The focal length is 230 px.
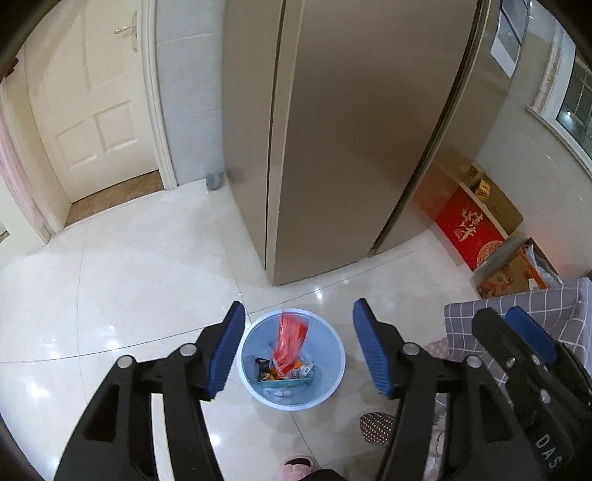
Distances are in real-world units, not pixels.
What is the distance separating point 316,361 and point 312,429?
0.237m

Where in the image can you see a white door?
(92, 110)

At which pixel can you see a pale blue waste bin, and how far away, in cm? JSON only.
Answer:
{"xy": [328, 344], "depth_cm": 53.6}

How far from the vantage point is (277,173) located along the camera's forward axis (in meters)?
0.439

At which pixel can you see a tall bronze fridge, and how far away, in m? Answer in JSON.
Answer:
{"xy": [352, 147], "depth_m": 0.424}

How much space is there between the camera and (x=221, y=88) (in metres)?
0.757

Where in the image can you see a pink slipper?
[298, 467]

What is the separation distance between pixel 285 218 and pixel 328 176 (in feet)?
0.459

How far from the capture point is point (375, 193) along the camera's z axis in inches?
23.00

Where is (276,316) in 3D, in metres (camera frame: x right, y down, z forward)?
(-0.051, 0.166, 0.531)

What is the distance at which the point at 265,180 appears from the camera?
0.523 m

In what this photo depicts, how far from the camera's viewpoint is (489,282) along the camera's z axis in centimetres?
84.1

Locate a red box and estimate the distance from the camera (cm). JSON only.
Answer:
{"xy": [470, 229], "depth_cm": 96.0}

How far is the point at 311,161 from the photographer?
1.377ft

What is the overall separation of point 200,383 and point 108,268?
1.077 m

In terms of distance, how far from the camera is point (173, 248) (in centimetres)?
88.0

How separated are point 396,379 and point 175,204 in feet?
3.913

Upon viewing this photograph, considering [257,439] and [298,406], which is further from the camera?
[257,439]

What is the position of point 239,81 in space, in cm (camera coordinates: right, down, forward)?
(-16.1, -46.3, 49.9)

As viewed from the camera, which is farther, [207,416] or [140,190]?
[140,190]

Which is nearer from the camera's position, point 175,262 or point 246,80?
point 246,80

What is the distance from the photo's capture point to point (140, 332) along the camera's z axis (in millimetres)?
648

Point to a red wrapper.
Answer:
(291, 340)
